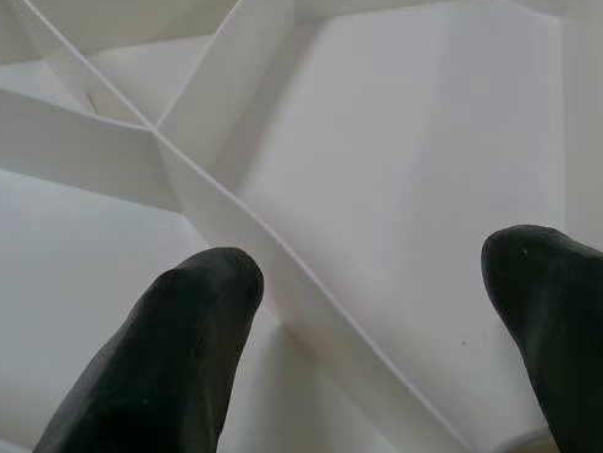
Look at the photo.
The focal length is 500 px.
Which sits in front relative to the camera, the spot at pixel (520,115) or the spot at pixel (138,126)?
=> the spot at pixel (138,126)
Looking at this photo, what's the depth of the spot at pixel (466,90) in metres?
=> 0.178 metres
For this image, determine the depth of the spot at pixel (12,71). Answer in metres.
=> 0.175 metres
